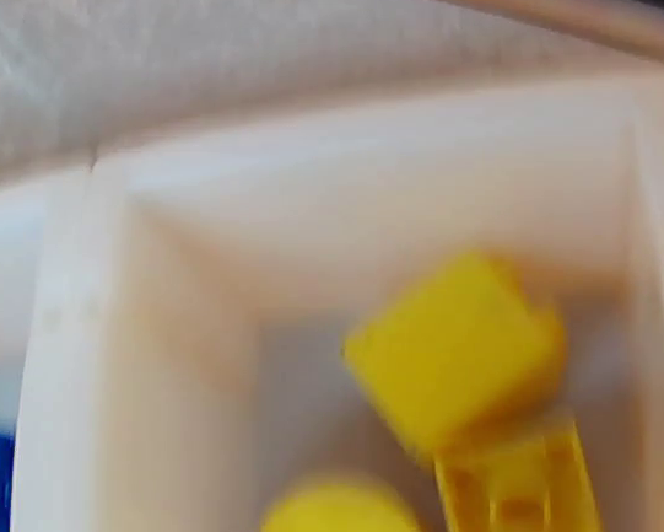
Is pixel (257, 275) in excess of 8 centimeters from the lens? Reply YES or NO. YES
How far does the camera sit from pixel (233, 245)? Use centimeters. 18.4
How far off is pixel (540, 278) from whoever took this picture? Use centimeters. 19.2
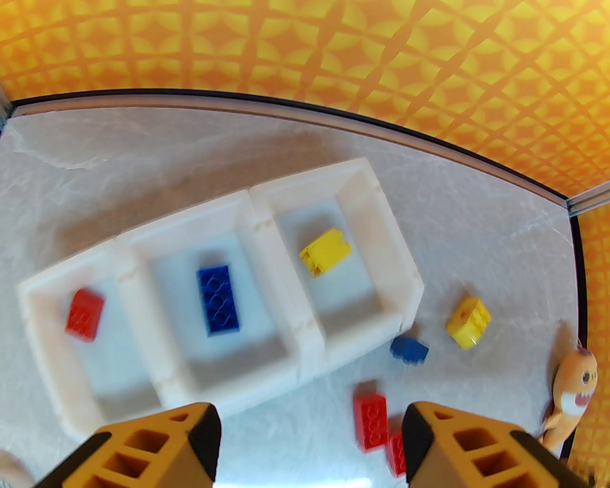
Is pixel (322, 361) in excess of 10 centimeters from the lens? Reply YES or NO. YES
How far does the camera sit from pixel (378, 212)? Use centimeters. 30.2
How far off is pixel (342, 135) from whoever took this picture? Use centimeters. 39.3
